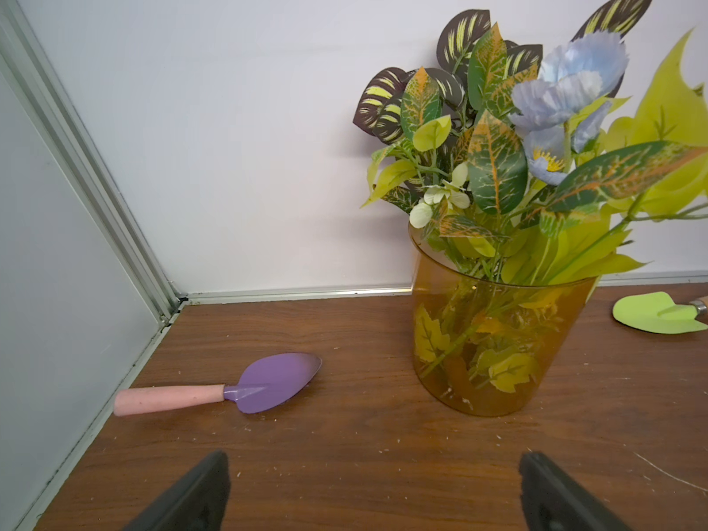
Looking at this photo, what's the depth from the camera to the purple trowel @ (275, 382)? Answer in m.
Approximately 0.343 m

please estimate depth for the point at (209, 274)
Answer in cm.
Approximately 51.4 cm

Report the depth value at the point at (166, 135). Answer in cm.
Approximately 40.9 cm

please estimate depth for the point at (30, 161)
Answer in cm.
Approximately 34.1 cm

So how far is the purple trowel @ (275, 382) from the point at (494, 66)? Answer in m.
Approximately 0.371 m

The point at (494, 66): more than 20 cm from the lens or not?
Yep

